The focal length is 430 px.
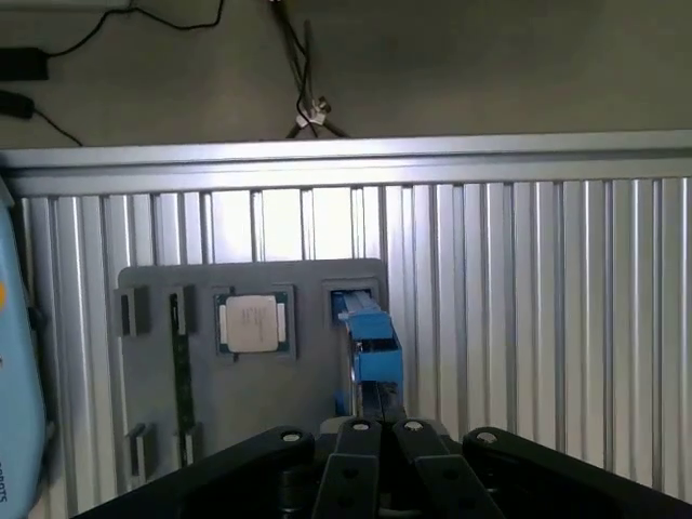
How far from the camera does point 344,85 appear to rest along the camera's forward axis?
1.145m

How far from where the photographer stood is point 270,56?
1.142 metres

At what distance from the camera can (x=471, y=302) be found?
338 millimetres

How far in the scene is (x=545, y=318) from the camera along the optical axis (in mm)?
339

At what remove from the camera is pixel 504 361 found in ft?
1.114

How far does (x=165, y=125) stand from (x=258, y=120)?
0.251m

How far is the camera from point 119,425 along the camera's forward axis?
1.101ft

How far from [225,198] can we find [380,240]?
4.92 inches

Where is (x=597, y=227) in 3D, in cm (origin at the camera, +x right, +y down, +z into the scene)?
(20.2, -2.9, 33.9)

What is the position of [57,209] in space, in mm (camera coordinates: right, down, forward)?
(-225, -43, 330)

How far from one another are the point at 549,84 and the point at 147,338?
4.026 ft

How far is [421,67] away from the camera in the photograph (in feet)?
3.766

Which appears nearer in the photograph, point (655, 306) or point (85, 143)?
point (655, 306)

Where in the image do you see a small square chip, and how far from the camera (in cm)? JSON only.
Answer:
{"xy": [254, 322], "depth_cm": 31.5}

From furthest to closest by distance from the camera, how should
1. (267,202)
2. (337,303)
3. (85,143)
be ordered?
1. (85,143)
2. (267,202)
3. (337,303)

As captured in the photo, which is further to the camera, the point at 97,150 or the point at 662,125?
the point at 662,125

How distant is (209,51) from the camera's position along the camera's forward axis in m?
1.138

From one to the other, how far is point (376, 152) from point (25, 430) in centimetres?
32.9
